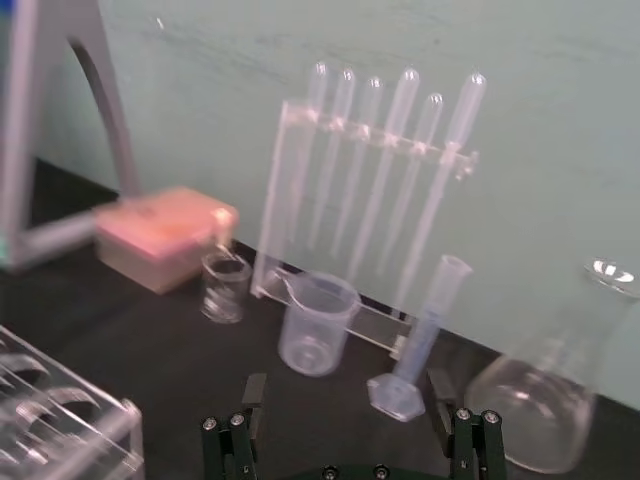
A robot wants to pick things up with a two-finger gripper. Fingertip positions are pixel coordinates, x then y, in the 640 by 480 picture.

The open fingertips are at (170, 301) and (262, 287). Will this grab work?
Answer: No

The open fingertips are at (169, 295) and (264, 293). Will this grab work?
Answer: No

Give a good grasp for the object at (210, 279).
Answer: [[198, 273], [252, 312]]

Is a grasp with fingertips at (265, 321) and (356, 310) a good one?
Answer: No

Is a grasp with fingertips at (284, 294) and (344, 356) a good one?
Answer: Yes

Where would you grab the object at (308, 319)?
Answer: [[266, 308], [363, 333]]

